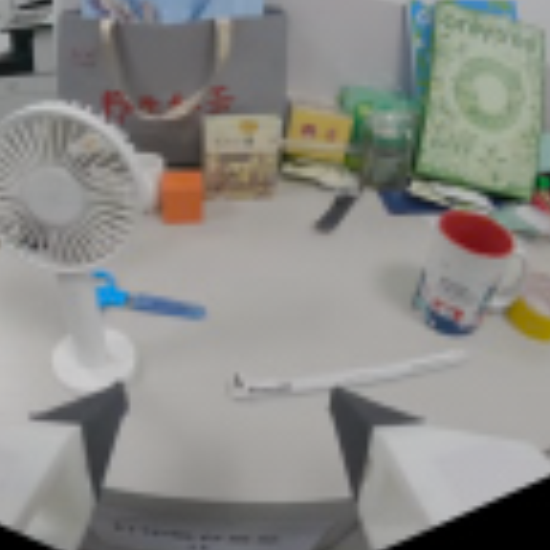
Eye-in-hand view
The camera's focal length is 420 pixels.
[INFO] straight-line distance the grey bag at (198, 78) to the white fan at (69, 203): 34.7 centimeters
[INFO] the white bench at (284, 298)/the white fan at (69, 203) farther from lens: the white bench
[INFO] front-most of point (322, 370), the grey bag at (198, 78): point (322, 370)
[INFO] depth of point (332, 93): 66.5 centimeters
